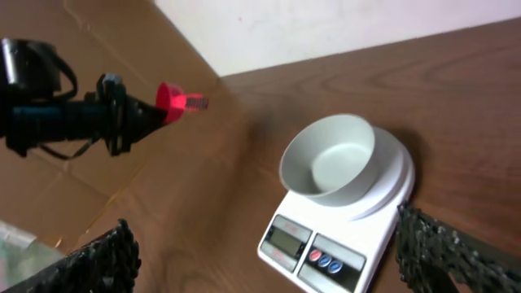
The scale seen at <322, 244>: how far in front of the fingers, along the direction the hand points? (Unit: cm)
Moving straight along its axis, the tool tip reaches the level of the scale seen at <322, 244> after 15.8 cm.
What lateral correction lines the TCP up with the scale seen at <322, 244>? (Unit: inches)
The off-center distance of the scale seen at <322, 244> from the gripper centerline is 2.9 in right.
